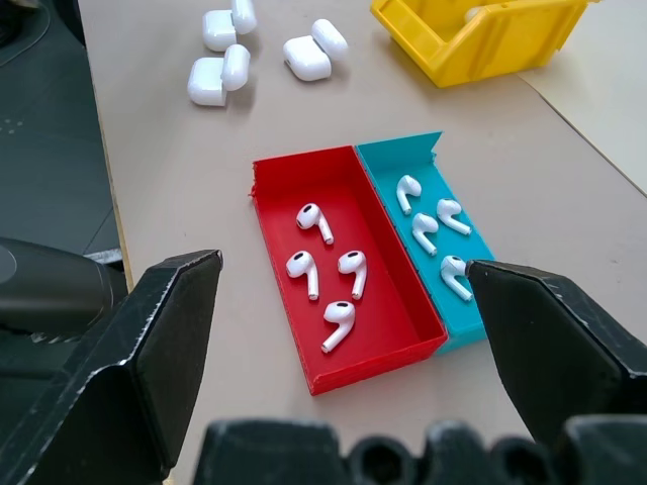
am i right that the surface at (310, 75) is further from camera than the surface at (268, 224)
Answer yes or no.
Answer:
Yes
Any idea how far the surface at (218, 71) is from the surface at (80, 281)? (in inches) Tell me briefly.
Answer:
The distance of the surface at (218, 71) from the surface at (80, 281) is about 10.5 inches.
From this vantage point, how far off is the surface at (591, 167)? (in inches) Tell me briefly.
Answer:
The depth of the surface at (591, 167) is 13.3 inches.
